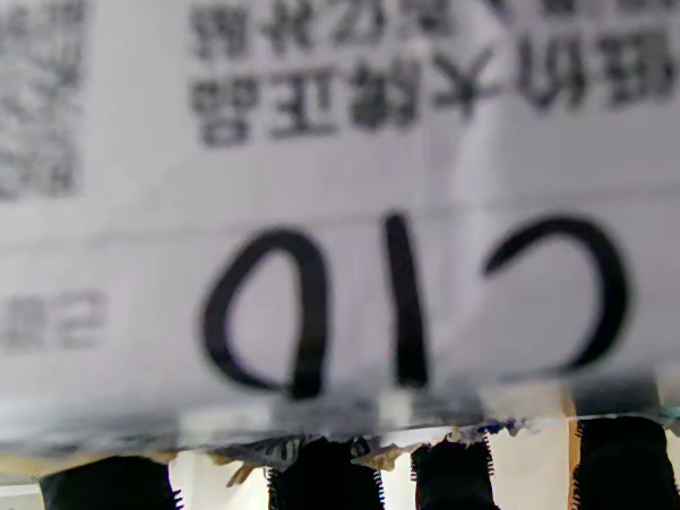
Estimate, in the real 3D scene, the distance from pixel (528, 470) to pixel (43, 346). Roughly is fine.
I get 25in.
Is pixel (183, 277) less than 1in away from where the picture was taken?
No
depth from camera for pixel (528, 470)
Roughly is fine.
I'd estimate 23in.
Judging from the image, how far is pixel (560, 442) from pixel (183, 277)? Roughly is fine.
Best guess: 25in.
Tell me how far into the scene pixel (560, 442) sits, measured from the camera. Roughly is fine.
Depth: 24in.
